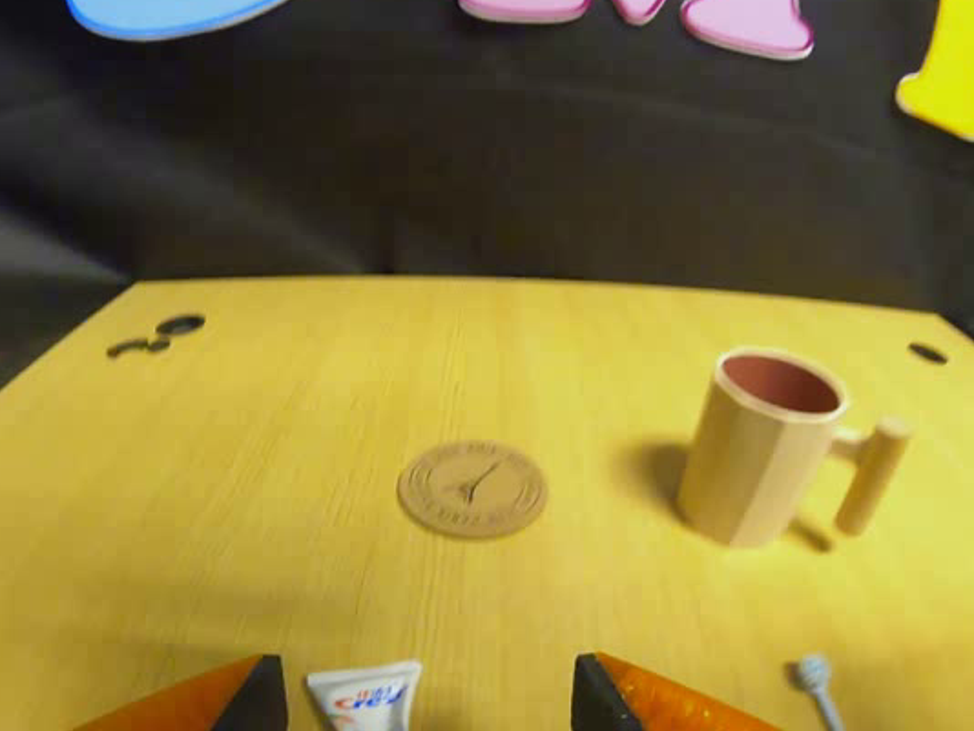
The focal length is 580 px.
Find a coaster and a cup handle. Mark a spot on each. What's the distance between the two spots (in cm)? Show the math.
Coaster: at (475, 493), depth ≈ 36.2 cm
Cup handle: at (880, 447), depth ≈ 25.0 cm
Offset across the image ≈ 22.0 cm
Depth offset = 36.2 - 25.0 = 11.2 cm
Total distance = √(offset across the image² + depth offset²) = √(22.0² + 11.2²) = 24.7 cm
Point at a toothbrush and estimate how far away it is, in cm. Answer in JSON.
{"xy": [814, 662], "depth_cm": 22.4}
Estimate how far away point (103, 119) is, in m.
0.48
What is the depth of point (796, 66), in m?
0.41
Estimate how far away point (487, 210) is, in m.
0.58
